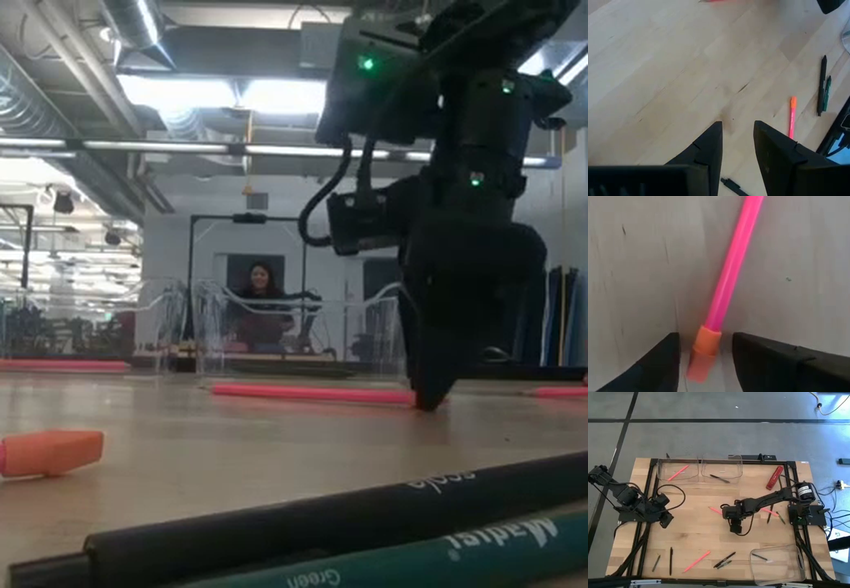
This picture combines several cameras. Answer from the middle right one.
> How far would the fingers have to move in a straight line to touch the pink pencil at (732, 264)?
My estimate: 39 mm.
